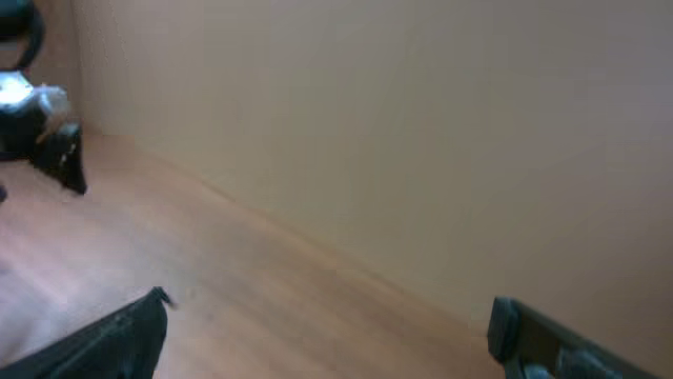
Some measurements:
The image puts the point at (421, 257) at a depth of 61.9 cm.
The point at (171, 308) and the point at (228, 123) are 39.0 cm apart.
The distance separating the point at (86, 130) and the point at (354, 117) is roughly 75.8 cm.
